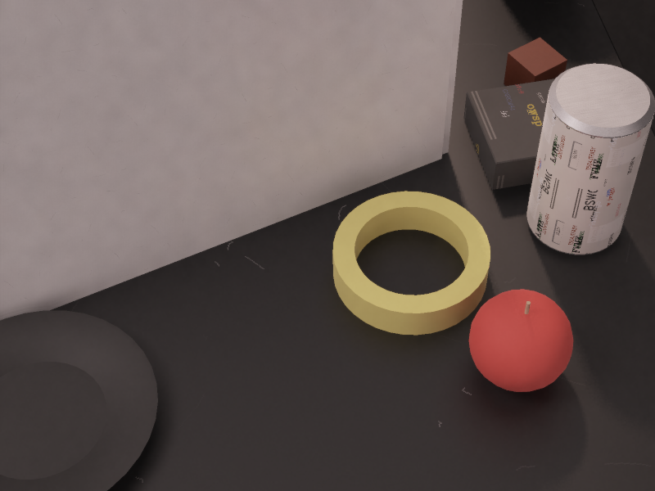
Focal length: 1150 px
how far away is the spot at pixel (361,250) from the camera in this shot
Report lengths in cm. Leave out the unit.
79.5

Looking at this photo, what's the depth of the cube @ (533,63) (cm)? Leave out the unit.
86.8

Give me the range from the camera to the spot at pixel (327,186). Report lengths in cm. Leave out the unit.
81.1

Tell me how far into the scene the spot at pixel (121,250) sits, measured from the camera. Report lengths in cm. Leave out the unit.
75.7

If I'm looking through this camera, how far away is the can @ (589,157) (cm)? Leave out the unit.
71.3

